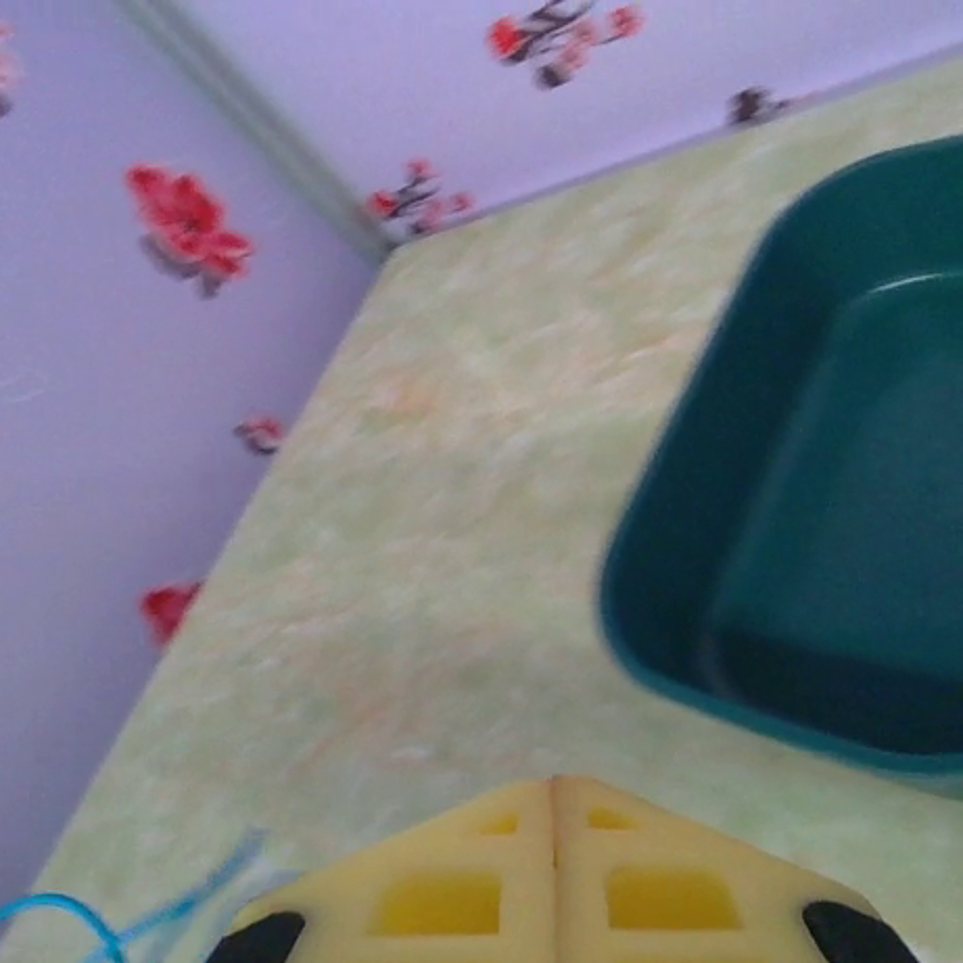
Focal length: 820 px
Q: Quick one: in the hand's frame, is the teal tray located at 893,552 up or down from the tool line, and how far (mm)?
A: 72 mm down
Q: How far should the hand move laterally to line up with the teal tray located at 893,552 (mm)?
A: 131 mm to the right
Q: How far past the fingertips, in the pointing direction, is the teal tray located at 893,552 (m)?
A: ~0.199 m
